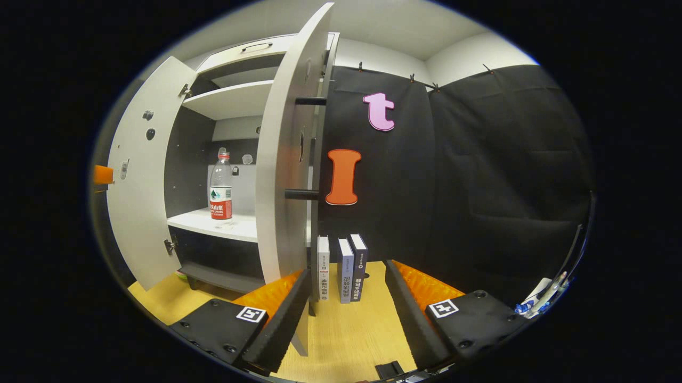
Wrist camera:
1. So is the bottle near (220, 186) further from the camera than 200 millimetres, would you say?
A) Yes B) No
A) Yes
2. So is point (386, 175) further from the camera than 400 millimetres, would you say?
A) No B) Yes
B) Yes
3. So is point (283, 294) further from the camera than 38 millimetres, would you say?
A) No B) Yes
B) Yes
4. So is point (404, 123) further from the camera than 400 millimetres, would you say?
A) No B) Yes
B) Yes
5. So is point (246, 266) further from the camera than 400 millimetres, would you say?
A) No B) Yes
B) Yes
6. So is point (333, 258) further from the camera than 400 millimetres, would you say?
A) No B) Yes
B) Yes
